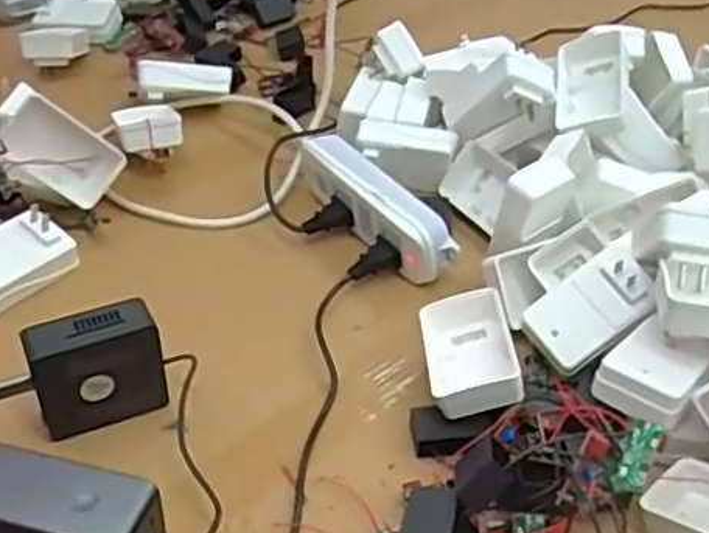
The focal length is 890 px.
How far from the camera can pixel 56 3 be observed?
998mm

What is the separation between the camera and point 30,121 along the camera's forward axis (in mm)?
688

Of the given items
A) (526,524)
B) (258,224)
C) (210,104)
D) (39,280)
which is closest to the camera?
(526,524)

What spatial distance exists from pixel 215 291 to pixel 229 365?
9.2 cm

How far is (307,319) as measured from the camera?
640 millimetres

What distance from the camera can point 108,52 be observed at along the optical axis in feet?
3.15

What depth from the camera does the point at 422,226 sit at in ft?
2.14

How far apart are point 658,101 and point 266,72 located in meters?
0.40

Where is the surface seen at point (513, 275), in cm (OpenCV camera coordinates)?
(11.8, 0.7, 66.0)

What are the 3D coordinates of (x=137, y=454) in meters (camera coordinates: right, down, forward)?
(-0.135, 0.117, 0.552)

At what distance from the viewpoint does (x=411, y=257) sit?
66.4cm

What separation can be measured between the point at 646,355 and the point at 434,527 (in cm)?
18.4

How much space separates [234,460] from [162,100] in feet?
1.36

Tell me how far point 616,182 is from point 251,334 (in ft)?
1.01

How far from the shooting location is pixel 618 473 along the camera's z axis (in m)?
0.48

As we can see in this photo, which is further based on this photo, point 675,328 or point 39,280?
point 39,280

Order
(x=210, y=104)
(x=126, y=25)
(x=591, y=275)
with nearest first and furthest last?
(x=591, y=275) < (x=210, y=104) < (x=126, y=25)

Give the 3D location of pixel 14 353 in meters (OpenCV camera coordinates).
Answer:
(-0.236, 0.061, 0.621)

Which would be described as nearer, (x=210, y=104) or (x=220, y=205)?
(x=220, y=205)

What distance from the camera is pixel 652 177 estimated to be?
0.70 metres

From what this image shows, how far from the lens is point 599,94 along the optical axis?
0.75m

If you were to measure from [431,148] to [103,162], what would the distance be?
0.27 meters

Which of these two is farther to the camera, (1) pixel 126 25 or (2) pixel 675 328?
(1) pixel 126 25
